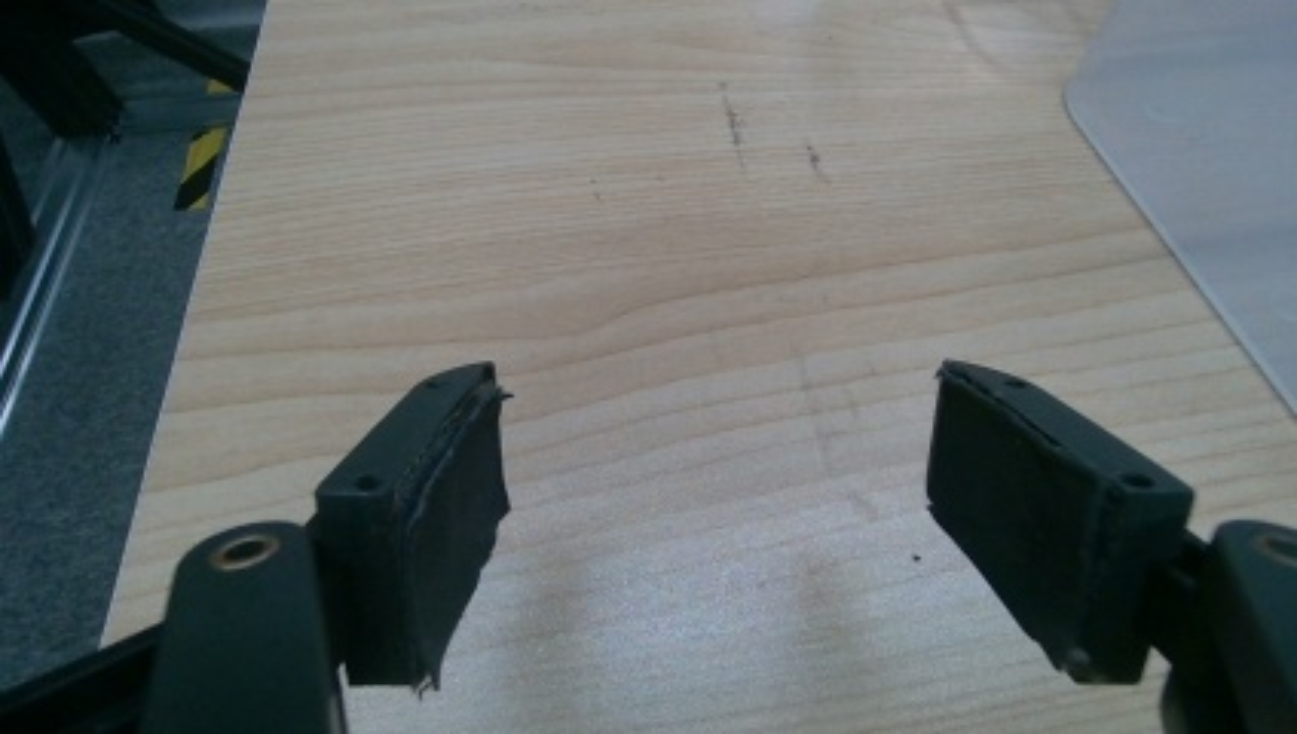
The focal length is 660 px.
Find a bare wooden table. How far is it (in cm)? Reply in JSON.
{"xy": [613, 230], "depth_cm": 17.1}
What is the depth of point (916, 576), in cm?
12.4
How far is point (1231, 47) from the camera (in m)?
0.14
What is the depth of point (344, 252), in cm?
16.7
